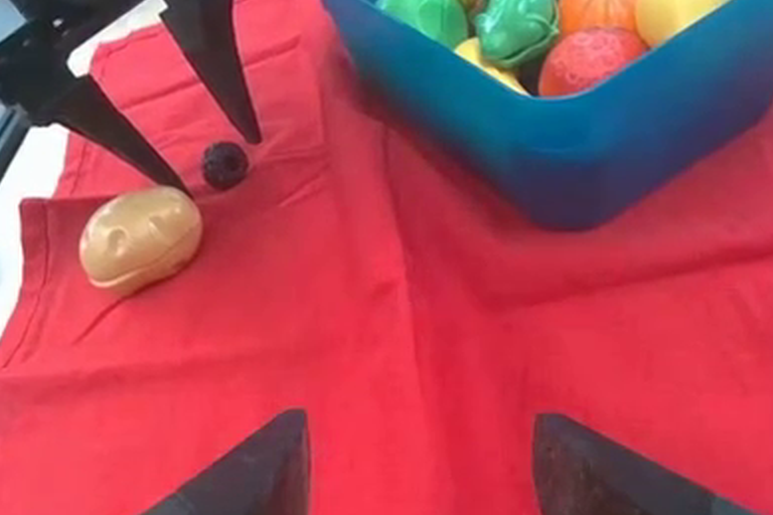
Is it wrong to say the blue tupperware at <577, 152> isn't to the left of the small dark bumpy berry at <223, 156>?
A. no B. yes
A
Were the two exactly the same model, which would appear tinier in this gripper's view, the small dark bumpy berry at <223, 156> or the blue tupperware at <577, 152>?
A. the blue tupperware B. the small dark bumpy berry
B
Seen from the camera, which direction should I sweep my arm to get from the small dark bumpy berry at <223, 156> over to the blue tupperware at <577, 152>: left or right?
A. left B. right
B
